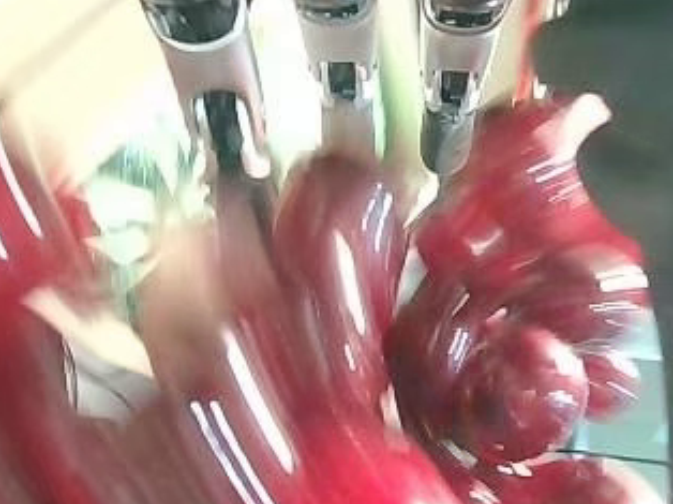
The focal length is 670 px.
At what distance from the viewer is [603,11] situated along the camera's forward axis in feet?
0.17

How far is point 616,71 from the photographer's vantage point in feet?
0.17

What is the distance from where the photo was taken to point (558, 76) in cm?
5.9

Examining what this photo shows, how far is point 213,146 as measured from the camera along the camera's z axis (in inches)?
5.47

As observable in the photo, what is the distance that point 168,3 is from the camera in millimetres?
116

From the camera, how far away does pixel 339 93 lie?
0.469ft

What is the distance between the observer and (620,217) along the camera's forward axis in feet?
0.20

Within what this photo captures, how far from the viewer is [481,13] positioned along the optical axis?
134mm
